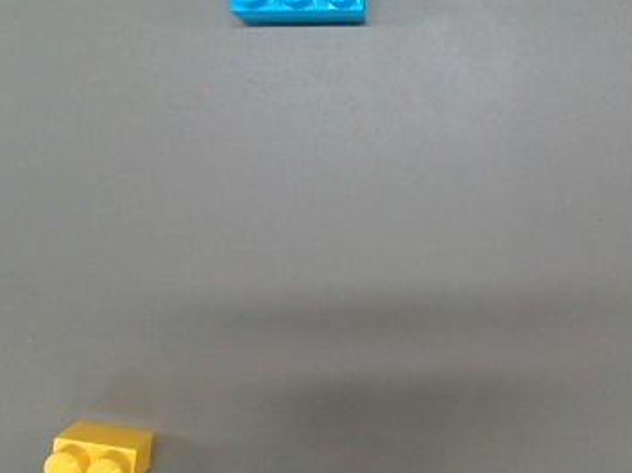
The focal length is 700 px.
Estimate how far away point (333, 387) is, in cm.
55.7
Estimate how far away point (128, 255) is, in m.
0.544
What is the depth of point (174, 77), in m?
0.529
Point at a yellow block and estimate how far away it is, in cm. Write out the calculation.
Pixel: (104, 452)
Endpoints: (52, 451), (149, 464)
Size in the image = sqrt((149 - 52)^2 + (464 - 451)^2) = 98 px
True size: about 7.1 cm
Distance from the camera = focal length * true size / size in the image = 700 * 7.1 / 98 = 50.7 cm
